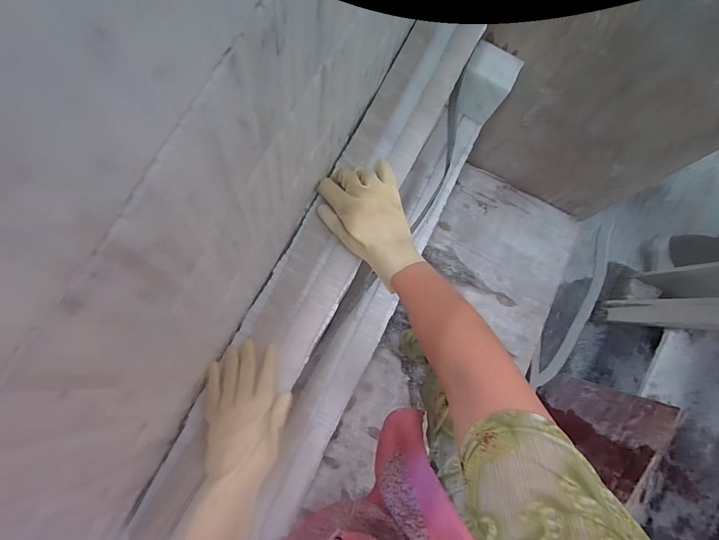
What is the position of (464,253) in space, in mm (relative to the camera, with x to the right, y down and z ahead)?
(287, -45, 924)

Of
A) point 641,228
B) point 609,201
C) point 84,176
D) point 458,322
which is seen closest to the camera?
point 84,176

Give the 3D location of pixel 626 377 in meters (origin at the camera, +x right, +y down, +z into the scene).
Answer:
(0.877, 0.352, 1.105)

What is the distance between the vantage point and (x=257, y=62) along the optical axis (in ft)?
0.657

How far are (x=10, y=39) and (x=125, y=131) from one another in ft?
0.156

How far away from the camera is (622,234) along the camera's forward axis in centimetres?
118.5

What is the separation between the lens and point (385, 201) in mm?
445

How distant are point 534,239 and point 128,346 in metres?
0.983

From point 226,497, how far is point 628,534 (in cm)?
36.2

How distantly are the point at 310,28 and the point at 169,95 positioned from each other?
13.9 centimetres

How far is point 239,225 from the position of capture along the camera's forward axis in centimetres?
29.9

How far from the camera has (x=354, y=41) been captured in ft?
1.069

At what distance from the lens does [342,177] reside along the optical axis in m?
0.457

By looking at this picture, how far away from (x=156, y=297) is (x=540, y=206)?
1.000 meters

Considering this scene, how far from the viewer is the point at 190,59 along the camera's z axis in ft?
0.487

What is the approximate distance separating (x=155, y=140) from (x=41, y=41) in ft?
0.196

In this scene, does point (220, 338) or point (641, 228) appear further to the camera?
point (641, 228)

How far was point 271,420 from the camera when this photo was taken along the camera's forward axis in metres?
0.417

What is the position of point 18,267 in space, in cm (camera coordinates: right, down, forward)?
(-12.3, -0.1, 12.1)

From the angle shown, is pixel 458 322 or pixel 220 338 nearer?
pixel 458 322

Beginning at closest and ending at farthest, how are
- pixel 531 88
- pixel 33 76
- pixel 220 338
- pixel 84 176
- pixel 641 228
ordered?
pixel 33 76 → pixel 84 176 → pixel 220 338 → pixel 531 88 → pixel 641 228

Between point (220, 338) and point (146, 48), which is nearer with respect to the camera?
point (146, 48)

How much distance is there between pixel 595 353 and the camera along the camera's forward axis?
1139 millimetres
